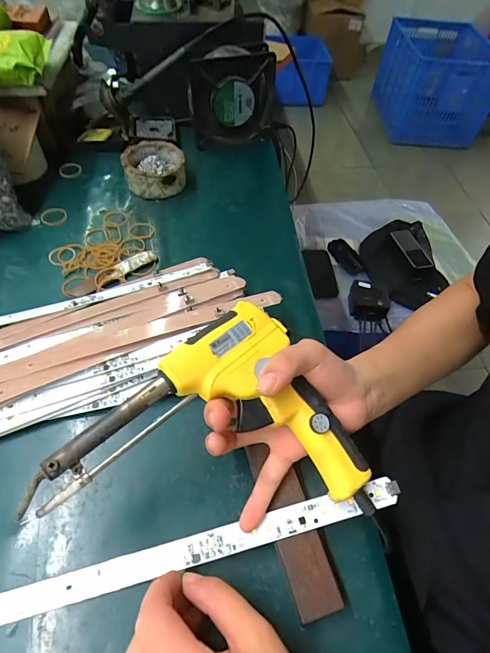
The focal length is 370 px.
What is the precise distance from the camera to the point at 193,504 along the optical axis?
27.6 centimetres

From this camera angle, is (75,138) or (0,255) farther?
(75,138)

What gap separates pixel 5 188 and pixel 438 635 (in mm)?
646

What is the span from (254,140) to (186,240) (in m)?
0.248

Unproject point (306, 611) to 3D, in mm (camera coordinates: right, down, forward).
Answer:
(38, 177, 227)

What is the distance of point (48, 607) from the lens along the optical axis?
9.13 inches

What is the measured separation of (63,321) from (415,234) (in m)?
0.905

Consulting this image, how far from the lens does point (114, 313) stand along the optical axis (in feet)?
1.174

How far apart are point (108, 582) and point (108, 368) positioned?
0.155 m

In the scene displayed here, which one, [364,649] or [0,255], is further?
[0,255]

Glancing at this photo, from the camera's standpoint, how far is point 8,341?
1.117 feet

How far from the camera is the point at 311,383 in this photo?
261 millimetres

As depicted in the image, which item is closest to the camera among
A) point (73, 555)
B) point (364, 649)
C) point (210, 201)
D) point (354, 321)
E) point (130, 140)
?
point (364, 649)

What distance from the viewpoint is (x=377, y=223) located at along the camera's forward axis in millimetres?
1095

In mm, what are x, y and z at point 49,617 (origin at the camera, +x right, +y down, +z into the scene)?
(-124, 184, 231)

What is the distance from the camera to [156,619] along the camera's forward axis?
0.616 feet

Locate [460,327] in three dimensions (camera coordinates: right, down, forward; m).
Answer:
(0.208, 0.001, 0.352)

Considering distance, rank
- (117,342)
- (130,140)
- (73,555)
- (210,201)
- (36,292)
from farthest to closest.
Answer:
(130,140)
(210,201)
(36,292)
(117,342)
(73,555)

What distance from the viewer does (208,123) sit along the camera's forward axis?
21.67 inches

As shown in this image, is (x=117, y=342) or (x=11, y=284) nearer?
(x=117, y=342)

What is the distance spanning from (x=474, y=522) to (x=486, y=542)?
16mm

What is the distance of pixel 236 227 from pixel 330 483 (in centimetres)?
33.0

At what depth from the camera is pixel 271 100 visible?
554mm
